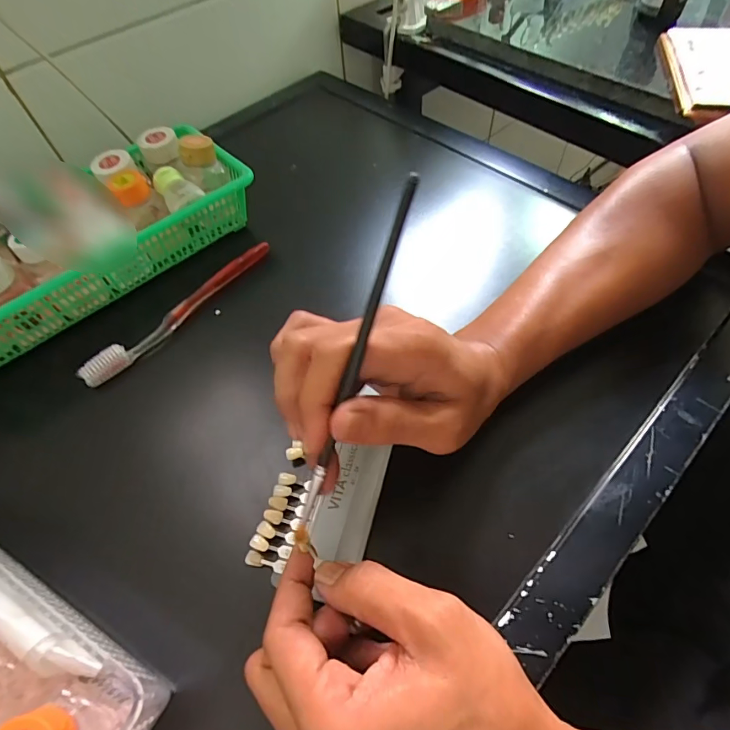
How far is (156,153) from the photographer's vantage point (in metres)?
0.39

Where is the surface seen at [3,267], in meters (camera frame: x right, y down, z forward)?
(-0.273, -0.074, 0.325)

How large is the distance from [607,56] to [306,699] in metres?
0.96

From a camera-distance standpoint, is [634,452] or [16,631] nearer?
[16,631]

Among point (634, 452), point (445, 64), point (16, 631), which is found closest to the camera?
point (16, 631)

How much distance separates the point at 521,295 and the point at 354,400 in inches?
6.46

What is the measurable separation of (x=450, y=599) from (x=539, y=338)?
0.17 m

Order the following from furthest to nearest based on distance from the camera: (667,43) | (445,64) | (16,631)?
(445,64), (667,43), (16,631)

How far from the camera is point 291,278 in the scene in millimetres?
692

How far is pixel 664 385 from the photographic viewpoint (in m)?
0.32

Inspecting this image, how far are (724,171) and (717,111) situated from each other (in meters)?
0.11

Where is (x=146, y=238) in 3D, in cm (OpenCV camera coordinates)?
(-18.1, -10.5, 35.7)

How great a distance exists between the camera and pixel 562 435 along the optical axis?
30.0 centimetres

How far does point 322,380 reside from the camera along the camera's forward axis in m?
0.19

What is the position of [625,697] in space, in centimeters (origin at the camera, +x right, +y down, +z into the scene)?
(20.0, 25.4, 33.1)

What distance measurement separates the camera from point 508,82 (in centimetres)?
45.9

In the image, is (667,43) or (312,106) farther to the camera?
(312,106)

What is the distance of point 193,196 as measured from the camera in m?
0.36

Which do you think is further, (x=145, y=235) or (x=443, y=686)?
(x=145, y=235)

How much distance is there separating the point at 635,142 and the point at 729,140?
171 millimetres

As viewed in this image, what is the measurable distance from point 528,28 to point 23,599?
97.1 centimetres

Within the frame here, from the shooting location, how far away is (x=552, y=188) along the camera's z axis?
43.2 cm

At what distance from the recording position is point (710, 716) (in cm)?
30.8
